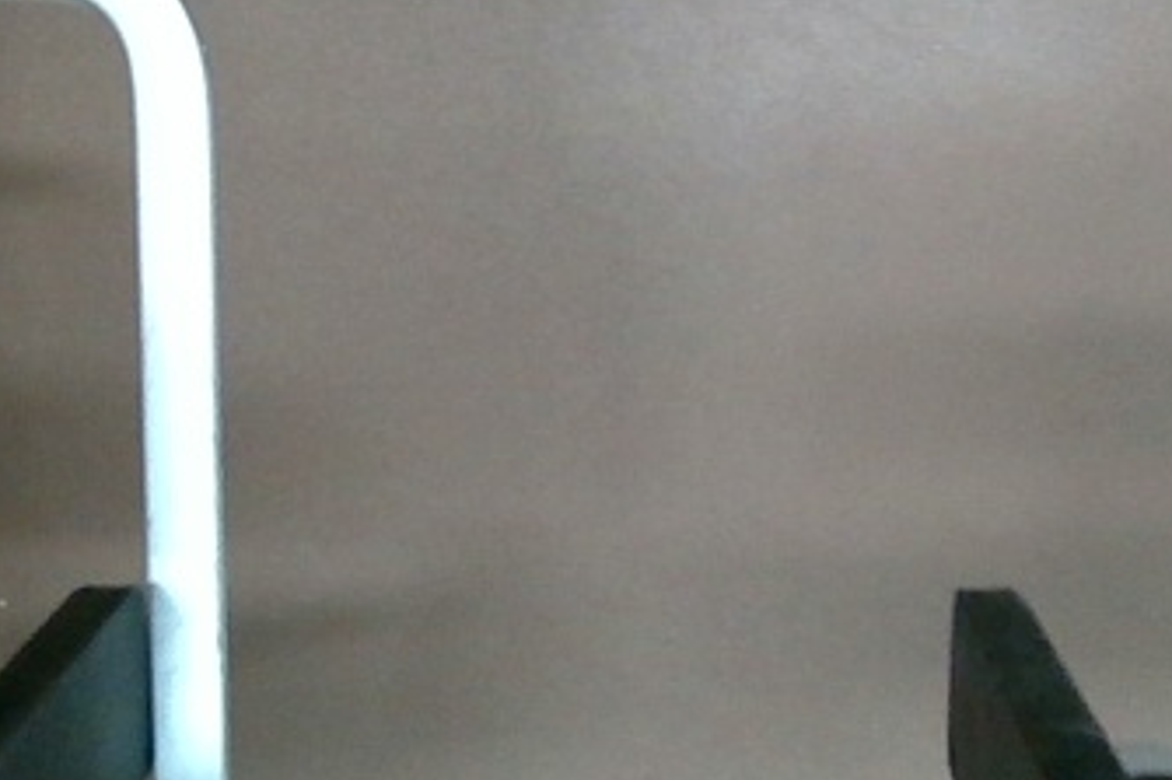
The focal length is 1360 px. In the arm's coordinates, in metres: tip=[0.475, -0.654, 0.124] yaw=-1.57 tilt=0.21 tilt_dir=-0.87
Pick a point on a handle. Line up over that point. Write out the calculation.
Handle: pixel (173, 355)
Where the gripper would land: (499, 506)
Error right in the image: about -0.041 m
Error up in the image: about 0.045 m
Image right, in the arm's axes = (cos(yaw), sin(yaw)) = (cos(-1.57), sin(-1.57)) = (0.001, -1.000)
Image up, in the arm's axes = (-sin(yaw), cos(yaw)) = (1.000, 0.001)
Move = error right * image right + error up * image up = -0.041 * (0.001, -1.000) + 0.045 * (1.000, 0.001) = (0.045, 0.041) m
New position = tip + move = (0.475, -0.654) + (0.045, 0.041) = (0.520, -0.613) m
Distance to move = sqrt(0.045^2 + 0.041^2) = 0.061 m
Already lined up (within 0.02 m)? 0.061 >= 0.02, so no
